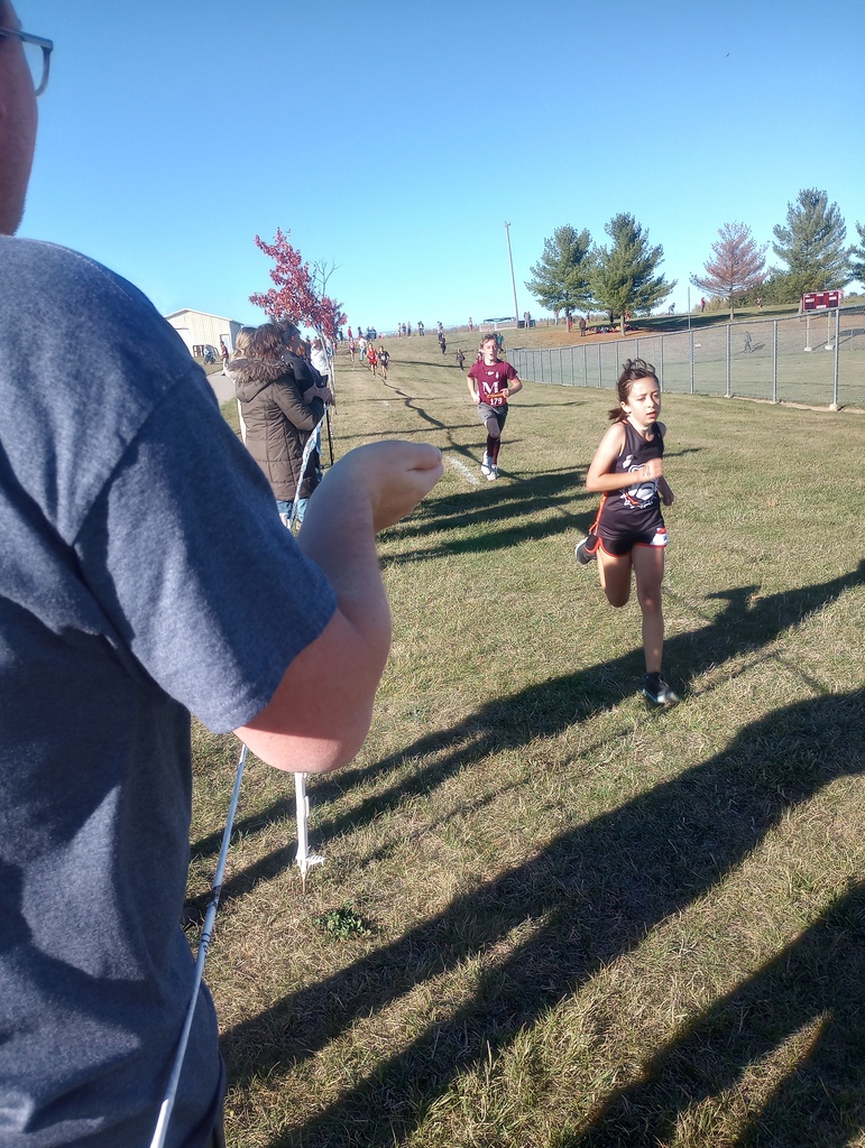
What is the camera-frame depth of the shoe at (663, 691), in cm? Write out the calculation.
Opposite edges: (646, 674), (671, 706)
Actual span across the line of sight ≈ 16.5 cm
Apparent span = √((671 - 646)² + (706 - 674)²) = 41 px
Focal length ≈ 930 px
Distance from the camera = focal length · actual span / apparent span = 930 · 16.5 / 41 = 374.3 cm
